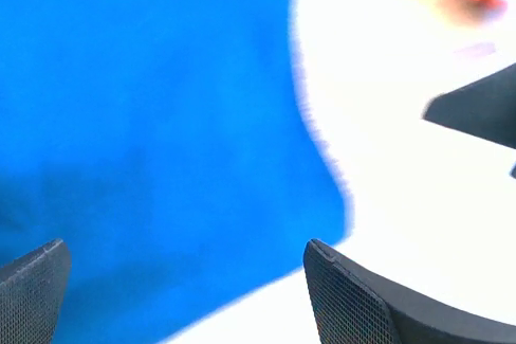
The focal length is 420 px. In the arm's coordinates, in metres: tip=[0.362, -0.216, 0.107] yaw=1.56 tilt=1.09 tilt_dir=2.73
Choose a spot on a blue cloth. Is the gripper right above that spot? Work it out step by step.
Blue cloth: pixel (94, 98)
Spot straight below the gripper: (92, 243)
Error right in the picture ≈ -0.001 m
Error up in the picture ≈ 0.077 m
Picture right, in the arm's axes = (cos(yaw), sin(yaw)) = (cos(1.56), sin(1.56)) = (0.011, 1.000)
Picture up, in the arm's axes = (-sin(yaw), cos(yaw)) = (-1.000, 0.011)
Move = error right * picture right + error up * picture up = -0.001 * (0.011, 1.000) + 0.077 * (-1.000, 0.011) = (-0.077, 0.000) m
New position = tip + move = (0.362, -0.216) + (-0.077, 0.000) = (0.285, -0.216) m
Length of the move = sqrt((-0.077)^2 + 0.000^2) = 0.077 m
Lined up (within 0.02 m)? 0.077 >= 0.02, so no
